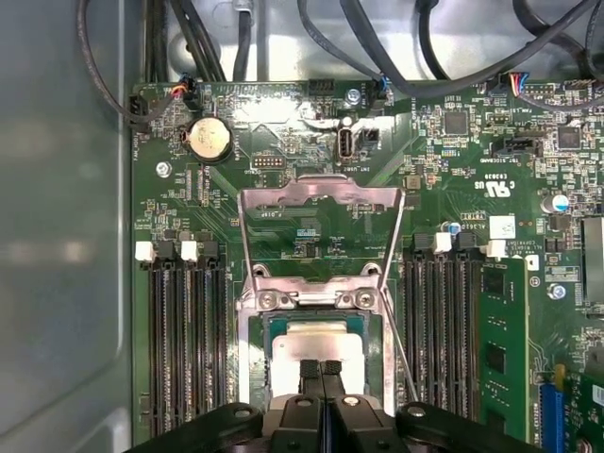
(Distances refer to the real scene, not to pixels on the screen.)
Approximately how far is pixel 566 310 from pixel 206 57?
0.741 ft

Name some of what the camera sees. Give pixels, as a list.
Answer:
- cpu cover [321, 194]

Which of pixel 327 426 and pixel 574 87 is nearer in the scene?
pixel 327 426

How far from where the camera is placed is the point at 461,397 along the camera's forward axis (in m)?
0.18

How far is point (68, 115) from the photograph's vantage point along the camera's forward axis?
0.14m

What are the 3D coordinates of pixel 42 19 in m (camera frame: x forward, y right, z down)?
(0.124, -0.086, -0.071)

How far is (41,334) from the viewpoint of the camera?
12.3 cm

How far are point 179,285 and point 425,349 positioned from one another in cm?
12.3

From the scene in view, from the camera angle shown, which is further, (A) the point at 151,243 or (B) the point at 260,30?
(B) the point at 260,30

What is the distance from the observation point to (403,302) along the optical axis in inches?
7.20

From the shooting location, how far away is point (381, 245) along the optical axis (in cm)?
18.5

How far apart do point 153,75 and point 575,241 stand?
0.23 meters

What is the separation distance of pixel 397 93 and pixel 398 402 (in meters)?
0.15

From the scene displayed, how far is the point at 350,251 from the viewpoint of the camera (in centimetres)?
18.5

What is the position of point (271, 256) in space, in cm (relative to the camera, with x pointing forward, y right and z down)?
(18.4, -1.4, 1.2)

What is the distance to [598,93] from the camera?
189 mm

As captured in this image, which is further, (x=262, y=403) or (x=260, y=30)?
(x=260, y=30)

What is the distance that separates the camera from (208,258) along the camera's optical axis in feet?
0.56
